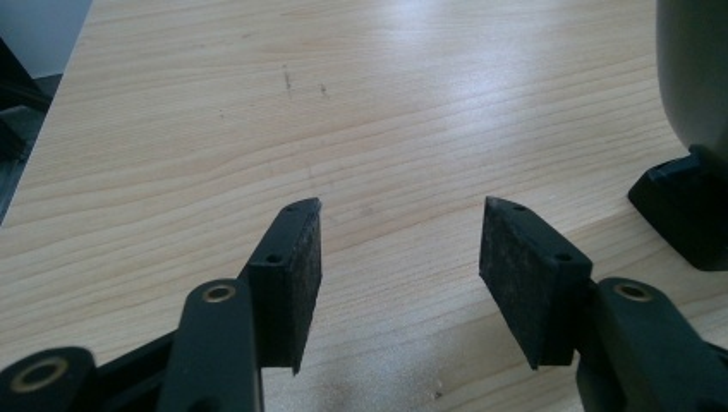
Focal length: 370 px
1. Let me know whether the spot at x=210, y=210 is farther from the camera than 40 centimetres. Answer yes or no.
no
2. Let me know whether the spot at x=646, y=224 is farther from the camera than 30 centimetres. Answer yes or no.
no
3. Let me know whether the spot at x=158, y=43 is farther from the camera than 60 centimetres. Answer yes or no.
no
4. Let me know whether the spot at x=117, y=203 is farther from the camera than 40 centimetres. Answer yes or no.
no
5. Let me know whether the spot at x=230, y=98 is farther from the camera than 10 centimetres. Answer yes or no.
yes
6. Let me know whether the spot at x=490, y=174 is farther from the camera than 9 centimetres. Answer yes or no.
yes
